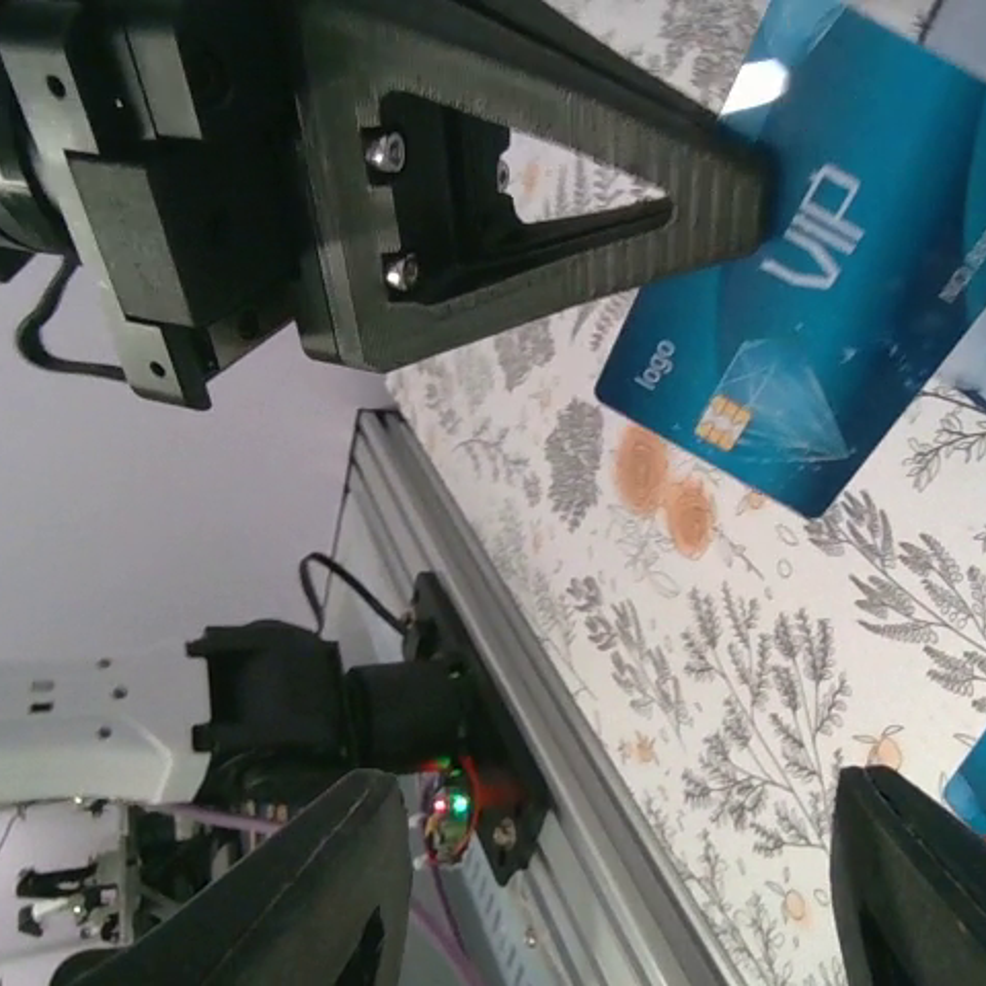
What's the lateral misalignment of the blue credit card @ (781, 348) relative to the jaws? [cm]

right by 2.6 cm

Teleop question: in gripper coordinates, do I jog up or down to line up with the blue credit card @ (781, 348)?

up

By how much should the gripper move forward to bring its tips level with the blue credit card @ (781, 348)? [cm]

8.5 cm

